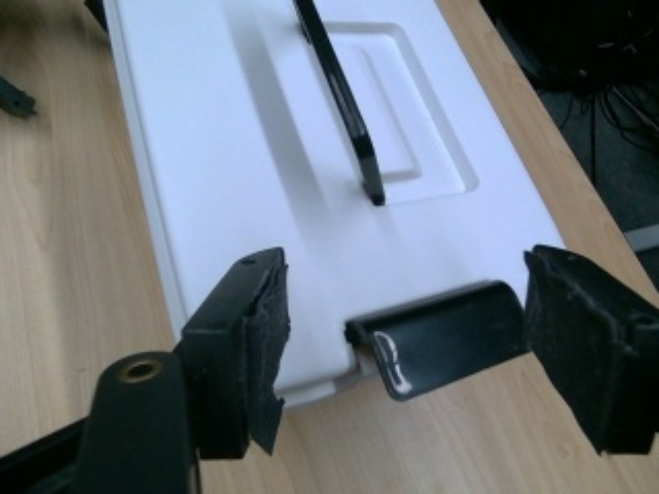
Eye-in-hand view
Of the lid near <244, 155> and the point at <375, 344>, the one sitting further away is the lid near <244, 155>.
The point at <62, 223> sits 12.3 inches from the camera.
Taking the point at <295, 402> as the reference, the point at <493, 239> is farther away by 1.5 inches.
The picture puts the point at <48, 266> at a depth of 11.7 inches.
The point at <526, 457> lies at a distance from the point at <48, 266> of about 13.6 inches.
